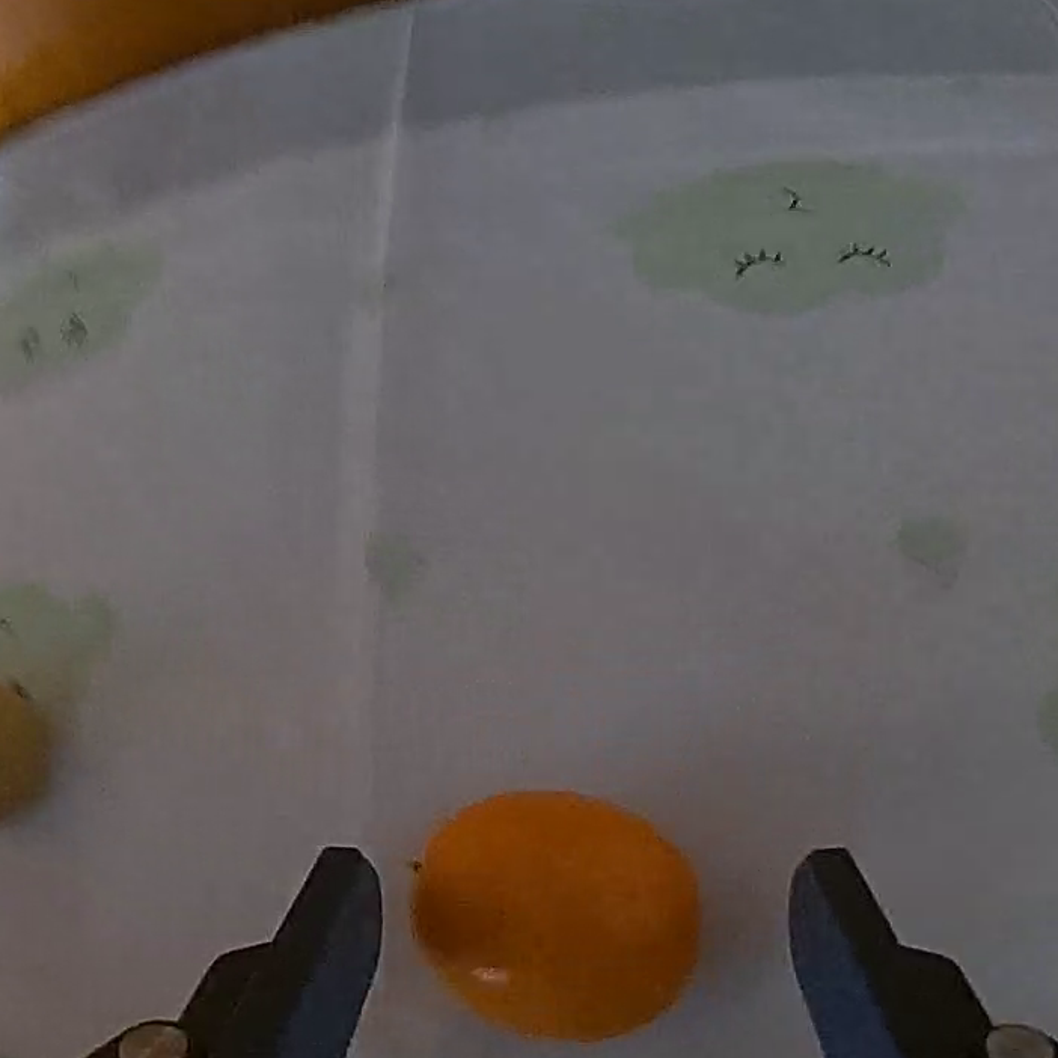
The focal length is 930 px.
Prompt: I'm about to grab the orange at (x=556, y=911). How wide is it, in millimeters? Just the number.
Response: 37

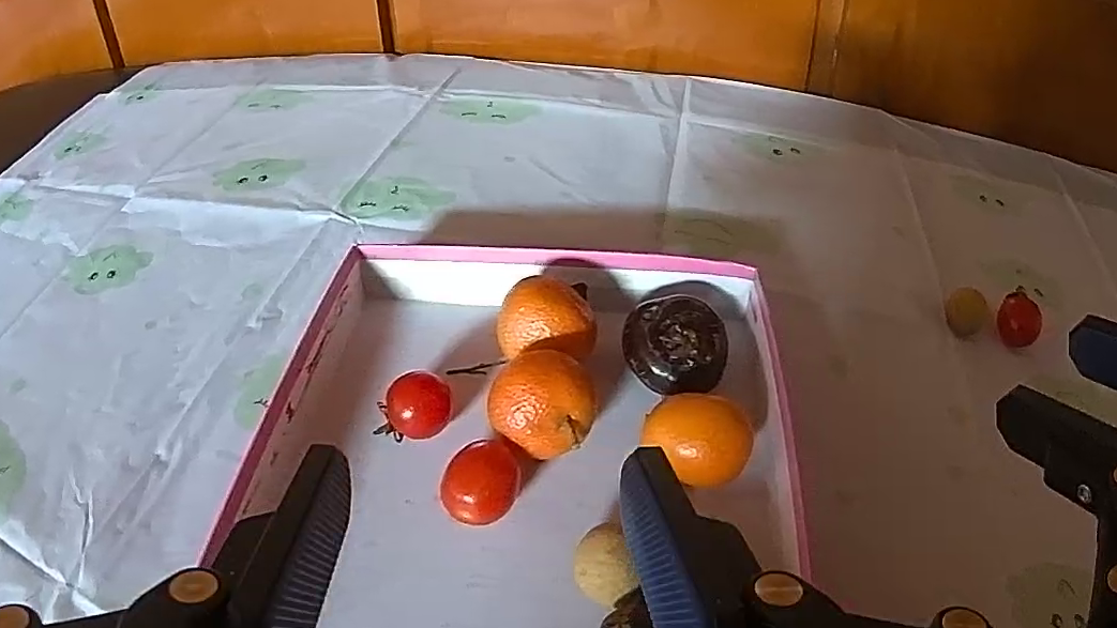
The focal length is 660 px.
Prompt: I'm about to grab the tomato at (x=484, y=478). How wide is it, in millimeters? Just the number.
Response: 30

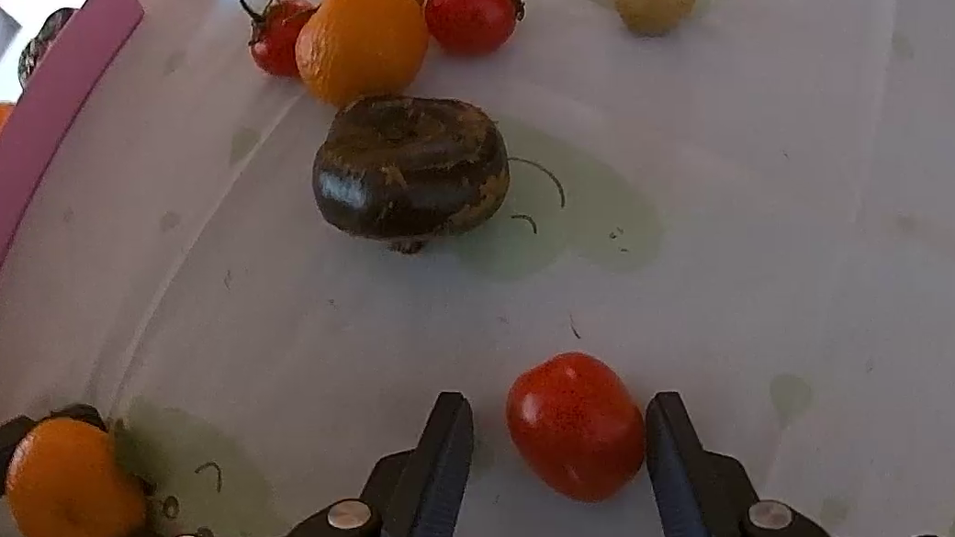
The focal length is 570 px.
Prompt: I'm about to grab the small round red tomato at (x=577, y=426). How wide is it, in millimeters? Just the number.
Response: 25

